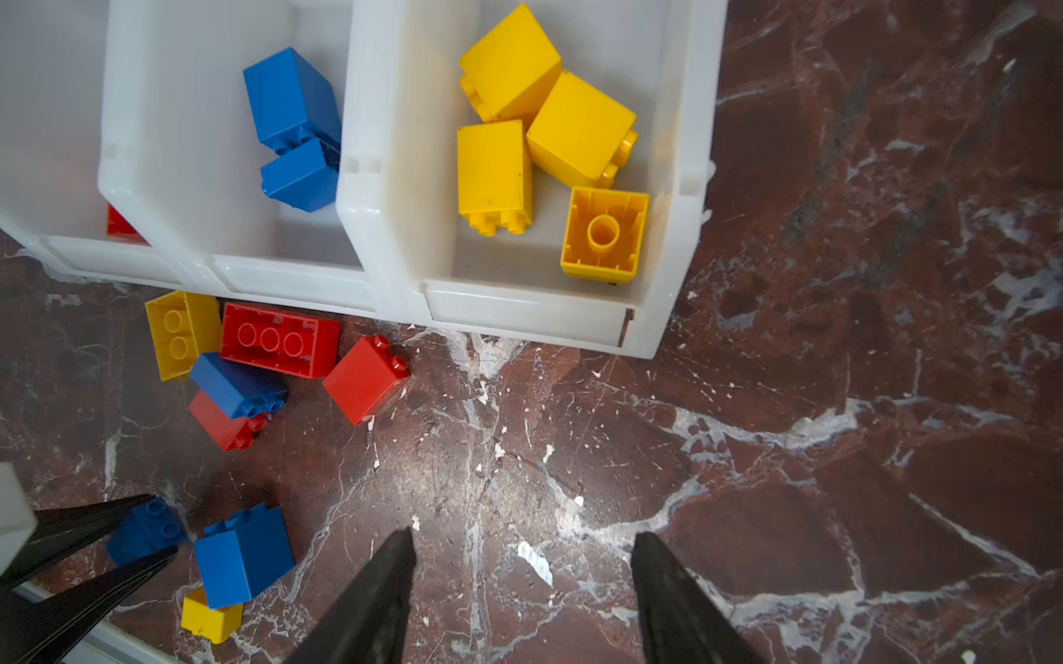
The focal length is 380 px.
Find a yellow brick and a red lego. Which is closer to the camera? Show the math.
Yellow brick: at (581, 136), depth ≈ 16.8 cm
Red lego: at (282, 342), depth ≈ 21.8 cm
Depths: 16.8 < 21.8
Closer: yellow brick
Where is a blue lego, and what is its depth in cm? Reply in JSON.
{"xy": [241, 547], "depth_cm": 21.5}
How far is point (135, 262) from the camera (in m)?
0.213
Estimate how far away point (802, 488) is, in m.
0.184
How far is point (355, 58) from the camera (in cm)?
14.1
